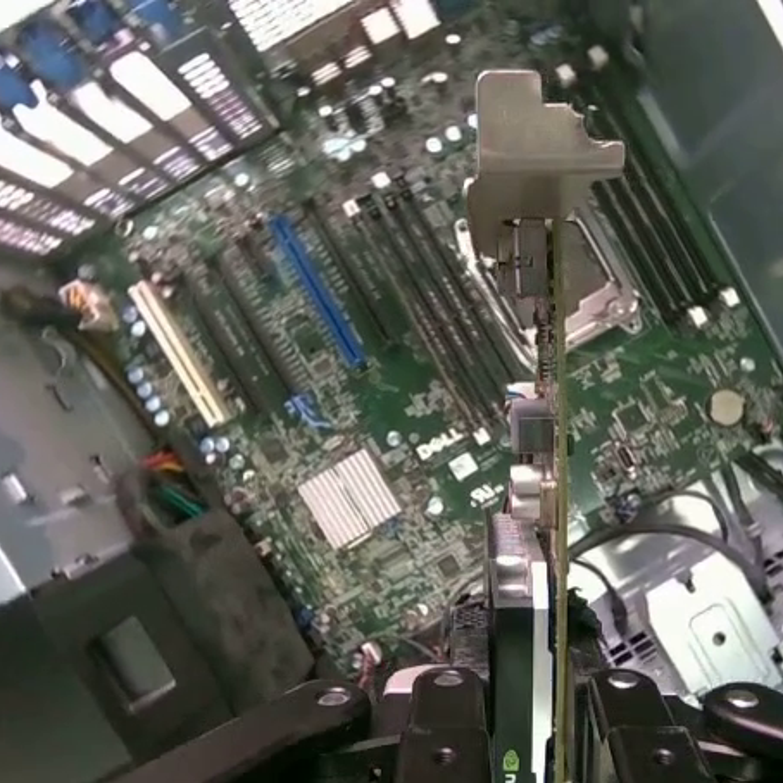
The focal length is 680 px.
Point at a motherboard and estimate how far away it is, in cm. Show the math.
Location: (321, 335)
Endpoints: (184, 442), (677, 176)
Span in the image = sqrt((677 - 184)^2 + (442 - 176)^2) = 560 px
True span ≈ 31.1 cm
Depth = focal length * true span / span in the image = 680 * 31.1 / 560 = 37.8 cm
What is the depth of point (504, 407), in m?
0.378
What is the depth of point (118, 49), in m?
0.260
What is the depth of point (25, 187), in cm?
29.8
